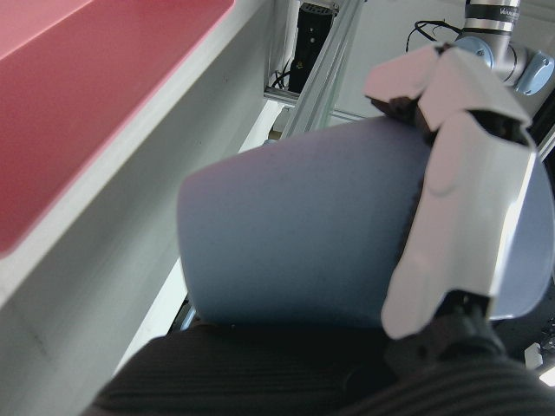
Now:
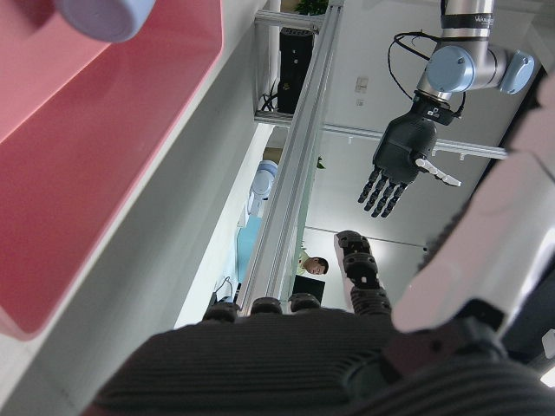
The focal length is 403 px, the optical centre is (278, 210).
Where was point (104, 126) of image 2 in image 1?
[100, 62]
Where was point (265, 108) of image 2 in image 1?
[276, 85]
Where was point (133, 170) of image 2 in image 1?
[125, 109]
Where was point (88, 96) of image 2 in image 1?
[88, 32]
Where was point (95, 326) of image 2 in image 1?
[76, 277]
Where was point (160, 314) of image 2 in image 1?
[146, 276]
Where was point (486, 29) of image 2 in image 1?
[510, 23]
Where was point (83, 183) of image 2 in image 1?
[70, 115]
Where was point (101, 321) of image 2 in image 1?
[83, 272]
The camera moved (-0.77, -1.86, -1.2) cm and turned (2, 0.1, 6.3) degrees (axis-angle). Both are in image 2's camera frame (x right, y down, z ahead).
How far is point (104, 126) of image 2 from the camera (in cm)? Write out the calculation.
In image 1: (100, 62)
Lens distortion: small
Corrected for the turn = (100, 62) rotated by (-2, -0.1, -6.3) degrees = (87, 98)
Disparity in y = 98 - 126 = -28 px
Pixels from centre = 98 - 210 = -112 px
Depth = (focal length × move down - pixels from centre × move ahead) / disparity = (403 × (-1.86) - (-112) × (-1.2)) / (-28) = (-749.58 - 134.4) / (-28) = -883.98 / (-28) = 31.6 cm
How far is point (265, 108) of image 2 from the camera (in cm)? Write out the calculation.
In image 1: (276, 85)
Lens distortion: small
Corrected for the turn = (276, 85) rotated by (-2, -0.1, -6.3) degrees = (263, 101)
Disparity in y = 101 - 108 = -7 px, too small to triangulate
Estimated depth ≈ 129.0 cm
